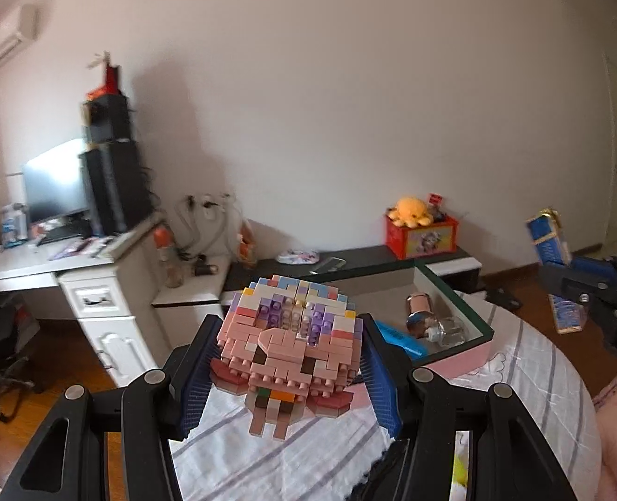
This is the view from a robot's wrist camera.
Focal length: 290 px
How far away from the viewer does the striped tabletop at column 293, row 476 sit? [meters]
Measured from the camera, the striped tabletop at column 293, row 476 is 0.216 meters away.
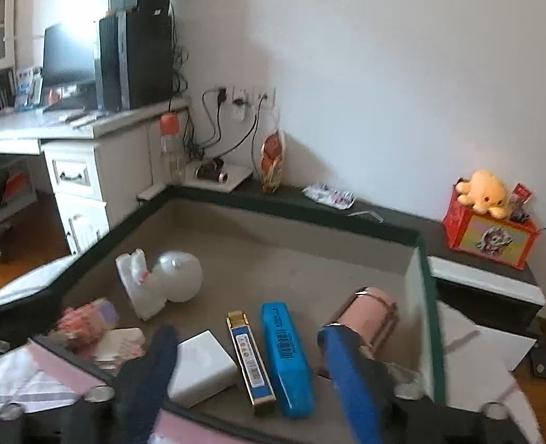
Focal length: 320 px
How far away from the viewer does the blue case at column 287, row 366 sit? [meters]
Measured from the camera, the blue case at column 287, row 366 is 0.200 meters away.
